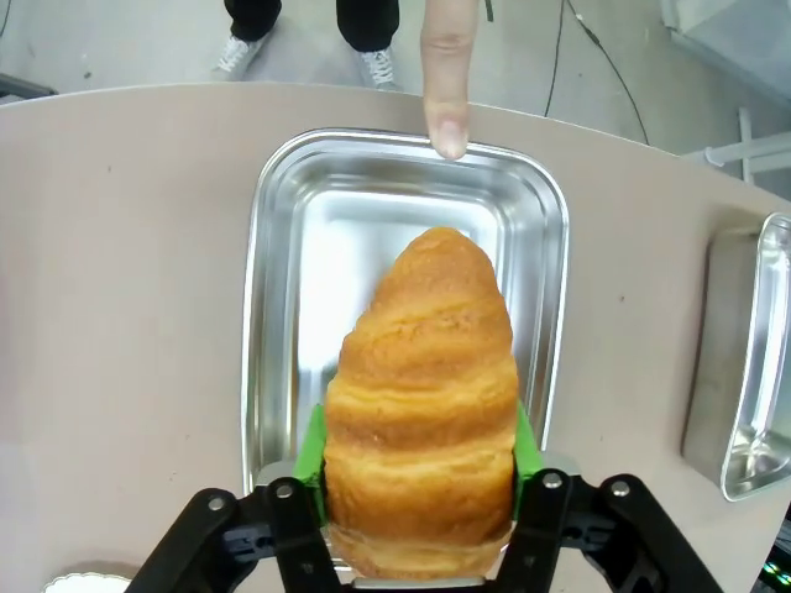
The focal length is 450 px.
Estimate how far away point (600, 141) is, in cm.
22.9
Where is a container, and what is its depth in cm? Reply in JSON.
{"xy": [737, 336], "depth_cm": 20.7}
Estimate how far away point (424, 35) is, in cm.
14.3
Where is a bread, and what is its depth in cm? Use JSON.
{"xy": [424, 388], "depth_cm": 10.6}
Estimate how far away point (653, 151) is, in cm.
23.4
